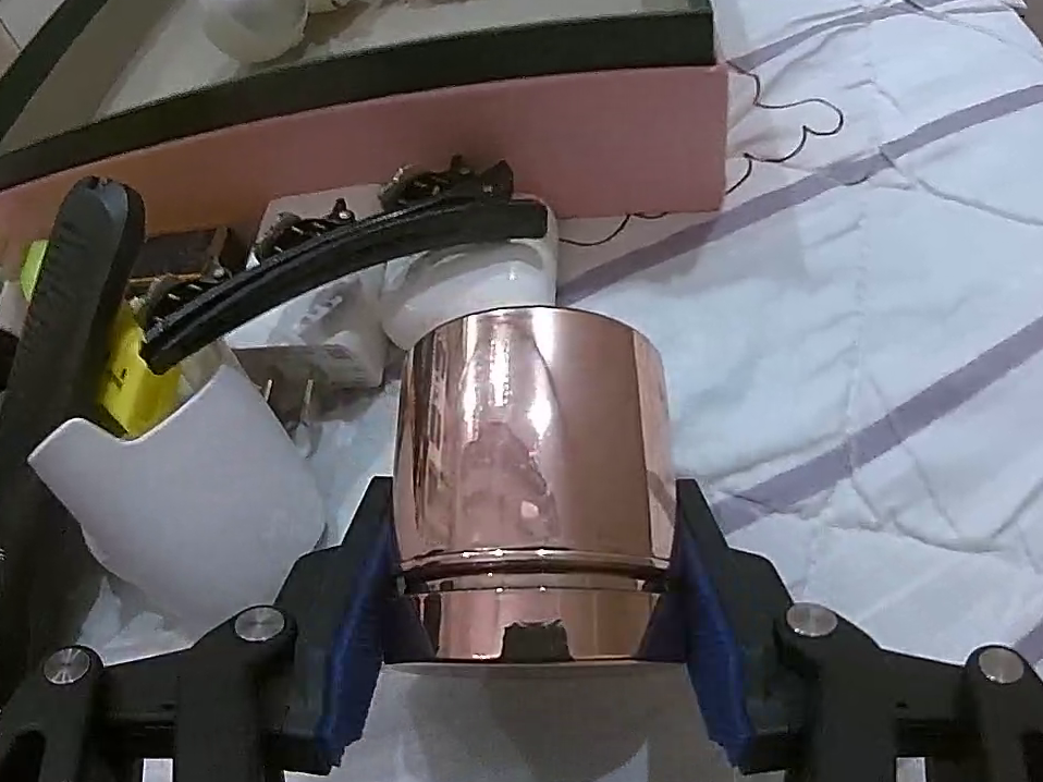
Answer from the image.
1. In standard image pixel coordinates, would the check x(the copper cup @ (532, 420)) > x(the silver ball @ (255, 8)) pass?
Yes.
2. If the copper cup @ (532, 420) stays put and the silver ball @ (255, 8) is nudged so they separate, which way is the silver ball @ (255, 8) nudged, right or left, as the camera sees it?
Left.
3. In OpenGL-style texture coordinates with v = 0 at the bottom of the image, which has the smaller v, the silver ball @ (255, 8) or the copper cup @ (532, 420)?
The copper cup.
